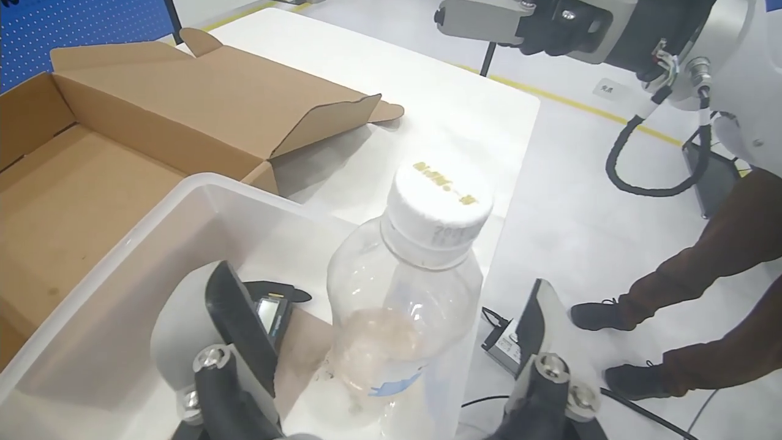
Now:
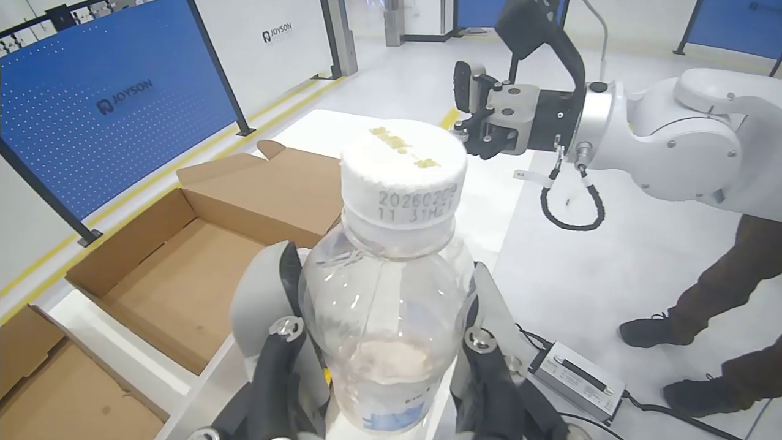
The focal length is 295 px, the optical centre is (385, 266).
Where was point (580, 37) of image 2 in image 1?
hidden
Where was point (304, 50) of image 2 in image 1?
out of view
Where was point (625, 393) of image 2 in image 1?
hidden
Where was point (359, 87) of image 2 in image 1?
[325, 16]
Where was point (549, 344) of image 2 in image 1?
[505, 322]
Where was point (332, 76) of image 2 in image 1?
[295, 0]
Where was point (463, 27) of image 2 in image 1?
out of view
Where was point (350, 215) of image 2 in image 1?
moved
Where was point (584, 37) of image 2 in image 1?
hidden
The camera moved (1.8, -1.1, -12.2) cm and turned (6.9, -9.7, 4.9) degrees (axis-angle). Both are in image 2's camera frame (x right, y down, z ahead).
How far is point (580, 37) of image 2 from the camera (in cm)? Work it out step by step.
Match in image 1: hidden, so can't triangulate
Depth ≈ 328.9 cm
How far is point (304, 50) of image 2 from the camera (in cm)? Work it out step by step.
Match in image 1: out of view, so can't triangulate
Depth ≈ 287.3 cm
